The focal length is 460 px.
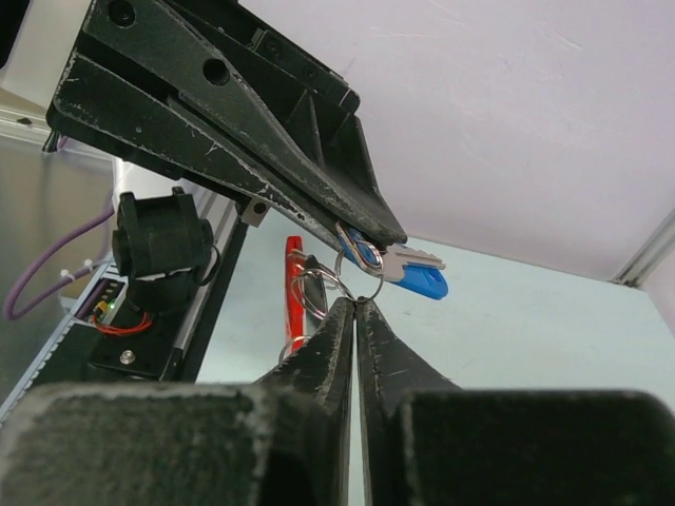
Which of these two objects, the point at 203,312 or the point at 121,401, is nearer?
the point at 121,401

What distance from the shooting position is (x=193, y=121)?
15.2cm

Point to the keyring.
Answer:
(311, 307)

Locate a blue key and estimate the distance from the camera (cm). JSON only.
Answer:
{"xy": [418, 279], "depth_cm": 15.1}

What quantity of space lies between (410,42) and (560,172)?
1.059ft

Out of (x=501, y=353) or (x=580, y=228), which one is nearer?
(x=501, y=353)

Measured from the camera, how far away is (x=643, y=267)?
801mm

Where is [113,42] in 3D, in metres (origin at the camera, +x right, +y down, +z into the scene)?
(-0.070, -0.066, 0.144)

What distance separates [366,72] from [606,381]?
0.548 meters

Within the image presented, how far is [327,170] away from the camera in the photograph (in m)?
0.160

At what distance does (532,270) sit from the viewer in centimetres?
75.3

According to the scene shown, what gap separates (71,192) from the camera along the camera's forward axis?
2.107 feet

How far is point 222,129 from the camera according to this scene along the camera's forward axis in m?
0.151

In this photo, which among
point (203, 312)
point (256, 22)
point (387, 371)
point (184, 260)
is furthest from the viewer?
point (203, 312)

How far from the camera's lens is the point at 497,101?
660mm

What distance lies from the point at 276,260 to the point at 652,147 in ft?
1.971

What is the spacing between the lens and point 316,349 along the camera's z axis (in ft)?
0.318

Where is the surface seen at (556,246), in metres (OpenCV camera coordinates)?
(0.403, -0.013, 0.816)

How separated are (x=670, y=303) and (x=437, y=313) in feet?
1.444
